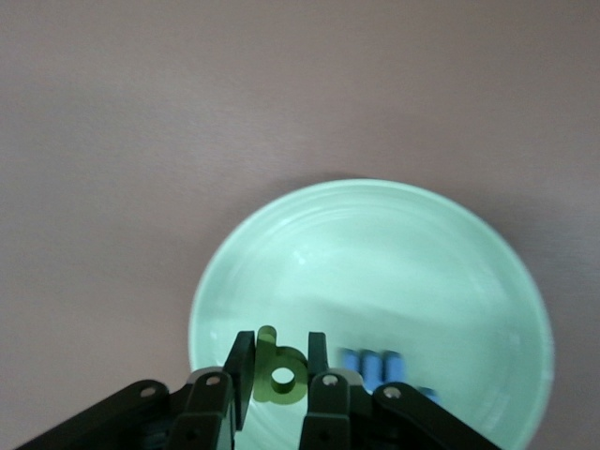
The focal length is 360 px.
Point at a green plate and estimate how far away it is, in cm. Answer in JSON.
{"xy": [380, 264], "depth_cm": 21.7}
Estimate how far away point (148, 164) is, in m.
0.24
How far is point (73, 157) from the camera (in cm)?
24.3
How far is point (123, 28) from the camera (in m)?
0.23
